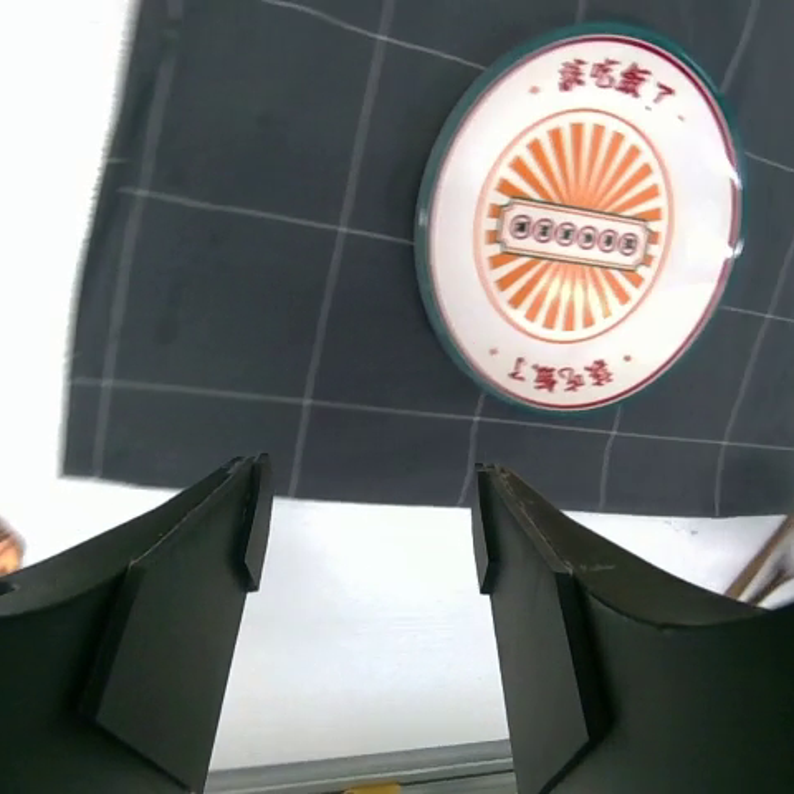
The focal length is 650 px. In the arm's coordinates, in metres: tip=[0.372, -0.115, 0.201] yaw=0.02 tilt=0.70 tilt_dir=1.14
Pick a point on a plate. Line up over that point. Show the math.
Plate: at (579, 243)
Where the gripper would land: (252, 342)
Error right in the picture ≈ 0.179 m
Error up in the picture ≈ 0.046 m
Picture right, in the arm's axes = (cos(yaw), sin(yaw)) = (cos(0.02), sin(0.02)) = (1.000, 0.020)
Picture up, in the arm's axes = (-sin(yaw), cos(yaw)) = (-0.020, 1.000)
Move = error right · picture right + error up · picture up = 0.179 · (1.000, 0.020) + 0.046 · (-0.020, 1.000) = (0.178, 0.050) m
Target = tip + move = (0.372, -0.115) + (0.178, 0.050) = (0.550, -0.065) m
Length of the move = √(0.178² + 0.050²) = 0.185 m
Lined up before the move (within 0.02 m)? 0.185 ≥ 0.02, so no
